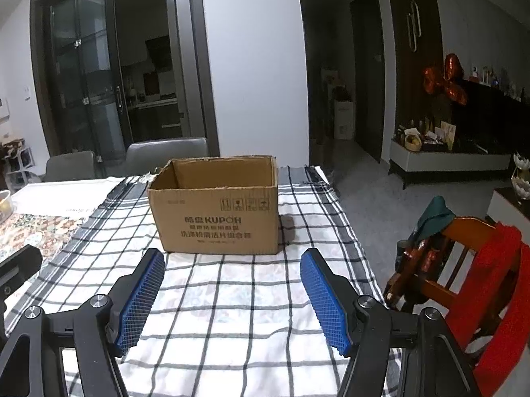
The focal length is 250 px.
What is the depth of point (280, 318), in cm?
32.9
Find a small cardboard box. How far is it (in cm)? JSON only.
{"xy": [211, 206], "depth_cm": 42.2}
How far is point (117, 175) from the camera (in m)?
1.945
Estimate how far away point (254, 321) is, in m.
0.331
